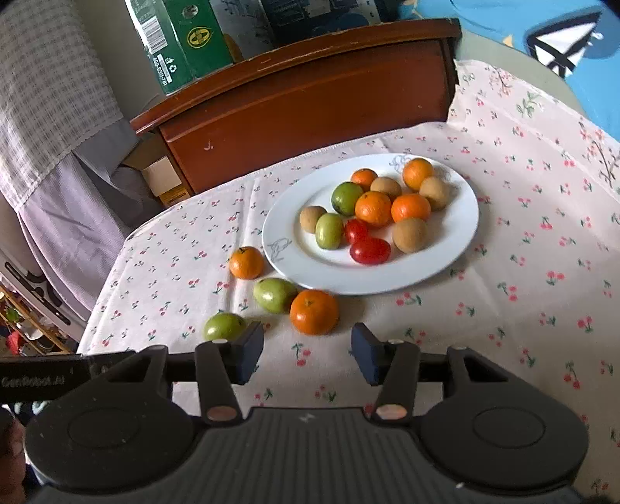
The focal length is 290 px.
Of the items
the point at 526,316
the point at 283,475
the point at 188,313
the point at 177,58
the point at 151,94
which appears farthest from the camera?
the point at 151,94

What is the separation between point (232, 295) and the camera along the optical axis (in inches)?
9.92

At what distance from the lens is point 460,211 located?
0.725 ft

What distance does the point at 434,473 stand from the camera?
0.121 ft

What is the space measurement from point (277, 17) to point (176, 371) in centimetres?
66.1

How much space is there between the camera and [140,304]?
289 mm

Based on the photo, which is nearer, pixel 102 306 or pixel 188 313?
pixel 188 313

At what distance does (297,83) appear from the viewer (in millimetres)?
332

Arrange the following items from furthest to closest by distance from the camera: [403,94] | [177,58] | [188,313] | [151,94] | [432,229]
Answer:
[151,94] → [403,94] → [177,58] → [188,313] → [432,229]

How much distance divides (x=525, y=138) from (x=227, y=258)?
1.161 ft

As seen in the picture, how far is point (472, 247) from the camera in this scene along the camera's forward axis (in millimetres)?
205

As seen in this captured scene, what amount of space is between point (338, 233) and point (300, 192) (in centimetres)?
10.3

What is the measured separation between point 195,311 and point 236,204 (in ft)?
0.56

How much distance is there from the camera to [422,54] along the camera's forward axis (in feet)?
0.99

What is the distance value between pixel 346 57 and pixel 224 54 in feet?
0.52

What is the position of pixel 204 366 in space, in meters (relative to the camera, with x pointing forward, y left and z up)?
(0.077, 0.030, -0.031)

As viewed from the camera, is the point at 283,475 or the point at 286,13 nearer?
the point at 283,475

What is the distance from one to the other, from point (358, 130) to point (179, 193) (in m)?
0.40

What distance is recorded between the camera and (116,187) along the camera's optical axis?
490mm

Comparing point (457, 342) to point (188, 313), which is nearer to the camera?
point (457, 342)

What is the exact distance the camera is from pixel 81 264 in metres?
0.52

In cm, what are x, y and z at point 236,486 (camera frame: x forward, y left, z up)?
(3.6, 1.2, -3.7)

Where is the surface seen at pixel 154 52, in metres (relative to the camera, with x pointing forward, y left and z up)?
(0.274, 0.207, 0.282)
